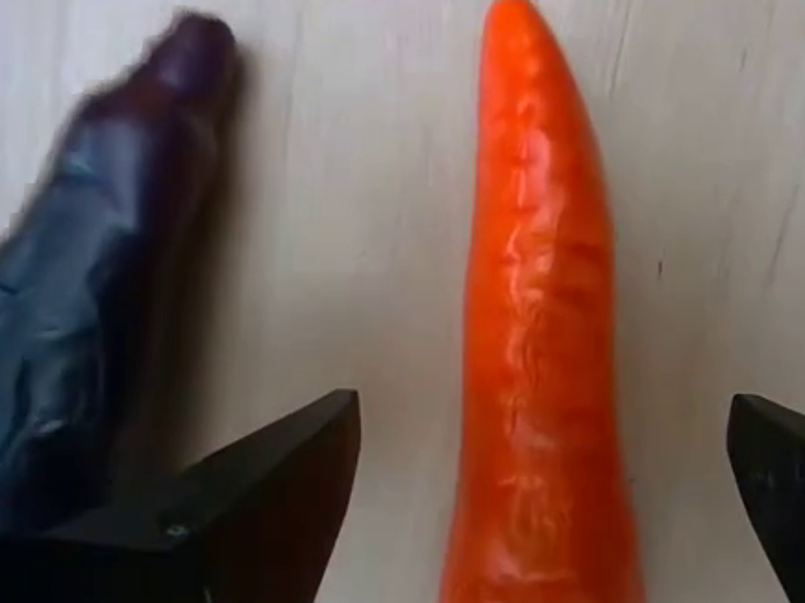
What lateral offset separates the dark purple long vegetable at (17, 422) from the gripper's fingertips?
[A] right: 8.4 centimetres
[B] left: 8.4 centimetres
B
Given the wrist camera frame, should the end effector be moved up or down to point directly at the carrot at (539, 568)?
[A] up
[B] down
B
